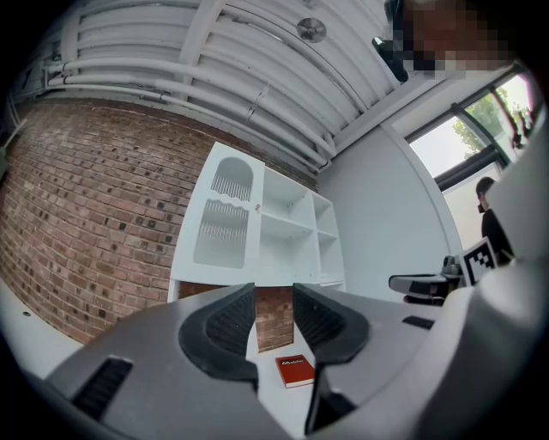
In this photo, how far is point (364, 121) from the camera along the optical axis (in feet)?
3.813

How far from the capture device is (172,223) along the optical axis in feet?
2.100

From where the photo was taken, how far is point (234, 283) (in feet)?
1.380

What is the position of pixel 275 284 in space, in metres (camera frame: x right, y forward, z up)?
(0.009, 0.528, -0.283)

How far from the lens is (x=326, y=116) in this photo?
1.282 meters

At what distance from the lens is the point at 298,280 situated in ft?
2.620

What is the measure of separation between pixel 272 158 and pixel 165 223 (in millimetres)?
1227

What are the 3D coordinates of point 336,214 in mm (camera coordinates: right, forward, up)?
(732, 1418, 63)

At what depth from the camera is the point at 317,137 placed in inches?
45.64

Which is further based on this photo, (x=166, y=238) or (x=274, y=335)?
(x=274, y=335)

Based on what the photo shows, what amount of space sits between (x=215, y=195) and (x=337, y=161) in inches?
67.40

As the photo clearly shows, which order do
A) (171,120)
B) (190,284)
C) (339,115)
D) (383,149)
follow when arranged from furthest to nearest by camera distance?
(339,115), (383,149), (171,120), (190,284)

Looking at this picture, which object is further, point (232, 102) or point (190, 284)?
point (232, 102)

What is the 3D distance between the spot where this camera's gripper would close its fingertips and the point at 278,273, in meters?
0.775

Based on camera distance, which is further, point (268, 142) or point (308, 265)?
point (268, 142)

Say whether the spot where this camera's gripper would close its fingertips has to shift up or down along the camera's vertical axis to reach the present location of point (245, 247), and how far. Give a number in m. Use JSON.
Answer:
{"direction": "down", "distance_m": 0.057}

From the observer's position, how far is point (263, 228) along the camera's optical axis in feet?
2.576

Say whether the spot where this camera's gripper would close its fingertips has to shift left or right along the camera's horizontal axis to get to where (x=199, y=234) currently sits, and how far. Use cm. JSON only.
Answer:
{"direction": "left", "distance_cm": 26.7}

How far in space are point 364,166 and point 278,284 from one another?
5.024 ft

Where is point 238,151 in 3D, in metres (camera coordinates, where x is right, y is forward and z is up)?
(-0.193, 0.660, 0.379)

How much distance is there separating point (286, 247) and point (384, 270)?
877 millimetres

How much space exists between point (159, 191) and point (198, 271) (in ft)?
2.098

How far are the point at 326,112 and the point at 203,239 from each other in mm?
1818

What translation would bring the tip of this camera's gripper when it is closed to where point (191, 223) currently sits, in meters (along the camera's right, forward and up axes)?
(-0.295, 0.300, 0.039)

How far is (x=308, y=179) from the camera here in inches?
66.43

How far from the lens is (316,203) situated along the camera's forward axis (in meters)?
1.075

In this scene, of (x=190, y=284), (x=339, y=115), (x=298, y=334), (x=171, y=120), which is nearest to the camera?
(x=190, y=284)
